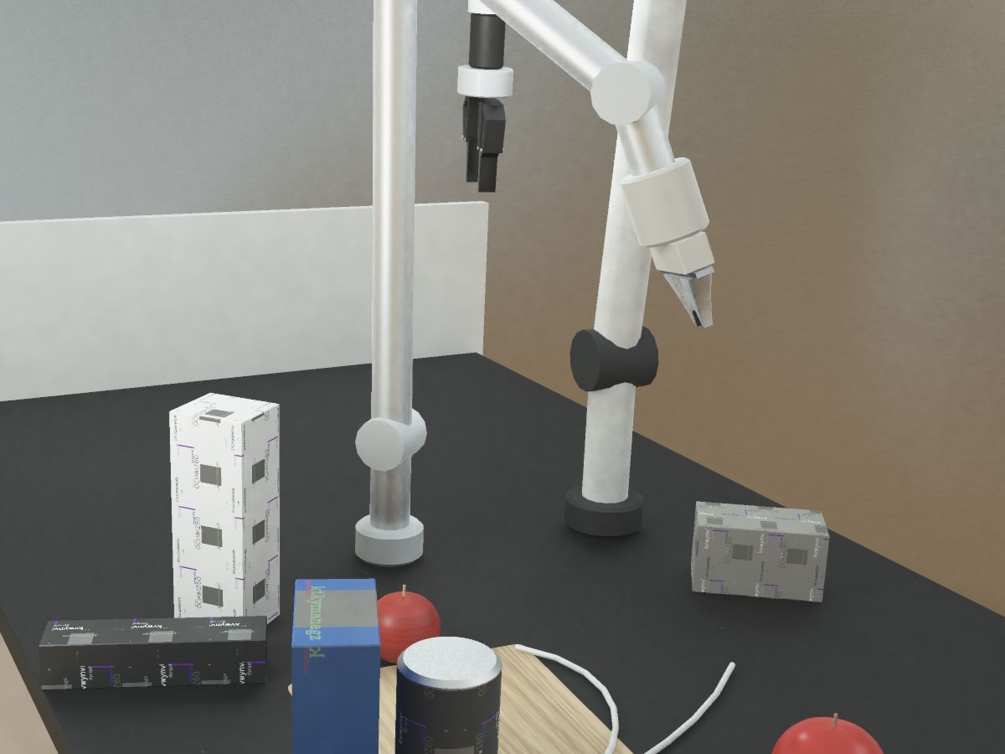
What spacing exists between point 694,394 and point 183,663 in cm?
272.6

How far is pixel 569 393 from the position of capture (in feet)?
13.09

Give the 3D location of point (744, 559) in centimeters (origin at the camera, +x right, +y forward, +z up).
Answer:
(23.7, 135.5, -17.8)

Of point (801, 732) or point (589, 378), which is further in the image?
point (589, 378)

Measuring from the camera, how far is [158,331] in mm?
1958

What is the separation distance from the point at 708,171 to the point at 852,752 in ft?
9.09

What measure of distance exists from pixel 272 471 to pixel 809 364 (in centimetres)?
250.4

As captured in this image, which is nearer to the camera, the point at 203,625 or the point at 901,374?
the point at 203,625

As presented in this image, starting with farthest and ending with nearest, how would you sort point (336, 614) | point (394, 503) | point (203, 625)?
point (394, 503) → point (203, 625) → point (336, 614)

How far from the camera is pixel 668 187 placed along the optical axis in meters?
1.19

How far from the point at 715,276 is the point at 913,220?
55.0cm

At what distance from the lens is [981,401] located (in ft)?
10.78

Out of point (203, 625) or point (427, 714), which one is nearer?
point (427, 714)

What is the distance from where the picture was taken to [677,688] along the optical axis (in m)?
1.18

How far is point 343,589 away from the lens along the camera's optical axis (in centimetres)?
95.5

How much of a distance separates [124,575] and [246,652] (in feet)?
0.86

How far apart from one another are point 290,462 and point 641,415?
2.27 meters

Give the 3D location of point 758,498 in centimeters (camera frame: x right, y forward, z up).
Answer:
(30.2, 163.6, -14.3)

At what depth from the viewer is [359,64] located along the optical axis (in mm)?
4212

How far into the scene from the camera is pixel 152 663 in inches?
44.74

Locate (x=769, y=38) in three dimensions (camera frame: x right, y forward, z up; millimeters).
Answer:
(659, 3421, 837)

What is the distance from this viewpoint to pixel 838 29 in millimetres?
3314

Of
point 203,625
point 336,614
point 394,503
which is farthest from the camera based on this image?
point 394,503
